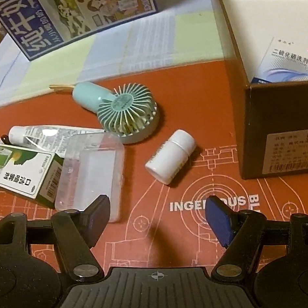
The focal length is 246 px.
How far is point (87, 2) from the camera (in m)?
0.356
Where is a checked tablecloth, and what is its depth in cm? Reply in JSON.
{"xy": [106, 37], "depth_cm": 39.6}
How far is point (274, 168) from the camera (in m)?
0.184
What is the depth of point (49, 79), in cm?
37.7
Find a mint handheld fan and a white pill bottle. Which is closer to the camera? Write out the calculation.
Mint handheld fan: pixel (122, 112), depth ~ 24.5 cm
White pill bottle: pixel (171, 156), depth ~ 21.3 cm
Depths: 21.3 < 24.5
Answer: white pill bottle
